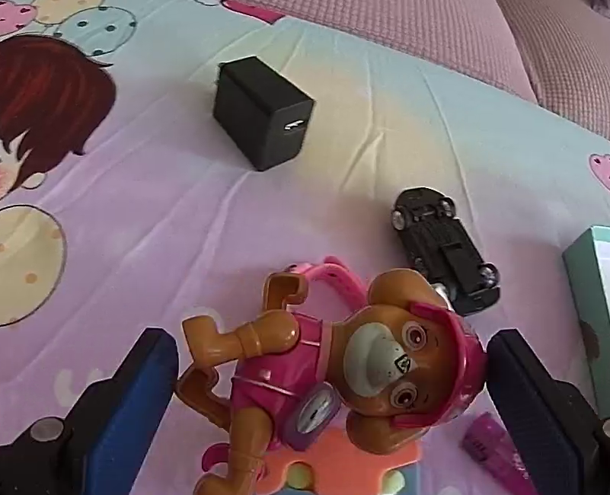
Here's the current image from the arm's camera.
Operator: Please tell me the depth of point (341, 33) as seen from the camera. [cm] No need to be exact. Leave out the unit.
Robot: 35
Operator: Tell me how far into the scene point (170, 145) sits, measured from the camera. [cm] No need to be exact. Leave out the unit.
Robot: 24
Operator: How much extra depth does point (316, 114) have over point (180, 298), in cm? No need to be exact. Leave out the unit.
Robot: 8
Operator: I want to know how far point (26, 66) is from the camera. [cm] No need to be exact. Leave out the unit.
Robot: 24
